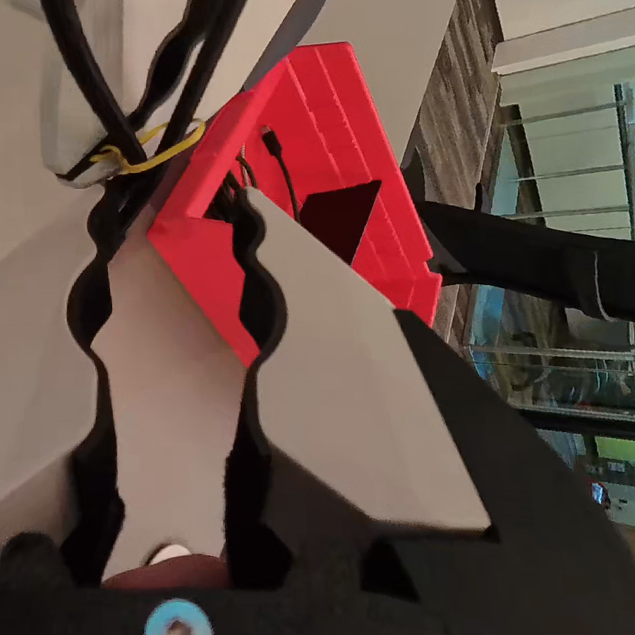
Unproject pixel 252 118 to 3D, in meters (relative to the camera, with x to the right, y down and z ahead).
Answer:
(-0.052, -0.150, 0.412)

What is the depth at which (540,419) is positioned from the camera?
6.049ft

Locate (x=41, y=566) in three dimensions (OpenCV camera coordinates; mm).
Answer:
(-28, 25, 56)

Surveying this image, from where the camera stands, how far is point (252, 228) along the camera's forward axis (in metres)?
0.116

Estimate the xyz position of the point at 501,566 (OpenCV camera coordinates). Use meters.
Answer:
(0.017, 0.025, 0.069)

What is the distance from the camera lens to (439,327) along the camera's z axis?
11.713 ft

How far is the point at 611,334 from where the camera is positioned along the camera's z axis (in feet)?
17.497

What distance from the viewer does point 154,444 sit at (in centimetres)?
39.5

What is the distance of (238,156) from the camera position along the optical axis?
1.410ft

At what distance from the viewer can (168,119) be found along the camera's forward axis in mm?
127

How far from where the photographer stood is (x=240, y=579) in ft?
1.462

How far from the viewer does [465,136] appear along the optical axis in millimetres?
4271
